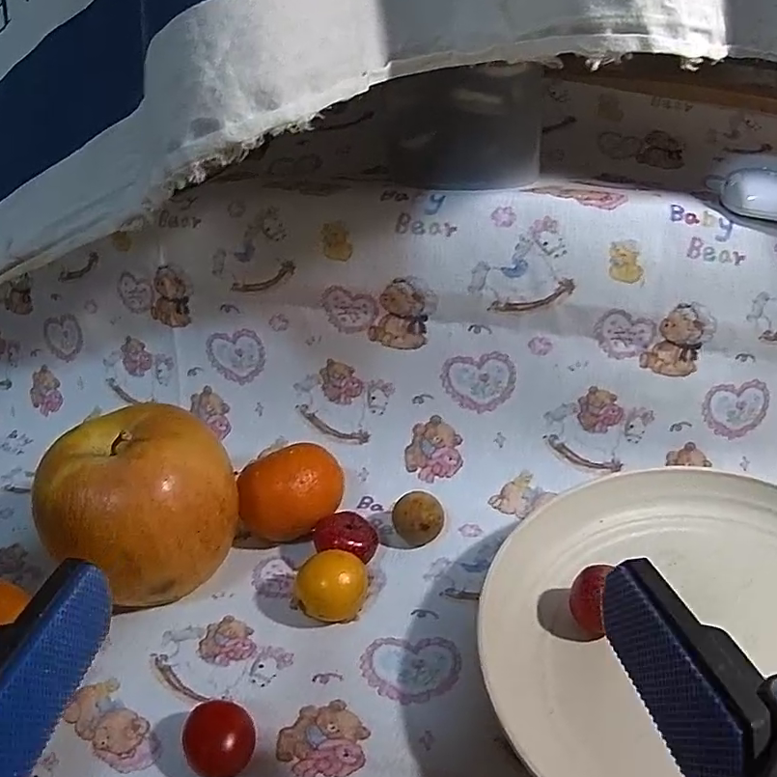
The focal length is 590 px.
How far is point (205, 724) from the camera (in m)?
0.160
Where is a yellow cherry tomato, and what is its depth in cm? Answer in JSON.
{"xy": [331, 585], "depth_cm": 21.2}
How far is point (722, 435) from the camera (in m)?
0.254
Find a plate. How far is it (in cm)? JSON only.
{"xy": [725, 513], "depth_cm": 23.3}
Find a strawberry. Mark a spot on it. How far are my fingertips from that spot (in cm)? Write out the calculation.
Where the fingertips would meet: at (362, 553), depth ≈ 12.9 cm
Strawberry: at (346, 534), depth ≈ 23.8 cm
Forward = object depth − fingertip depth = 23.8 − 12.9 = 10.9 cm
Right of the fingertips ≈ -0.6 cm
Down from the fingertips ≈ 2.2 cm
Straight-line distance = √(forward² + right² + down²) = √(10.9² + (-0.6)² + 2.2²) = 11.1 cm
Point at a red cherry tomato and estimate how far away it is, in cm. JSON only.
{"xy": [218, 739], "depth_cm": 15.5}
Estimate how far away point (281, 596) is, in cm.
23.5
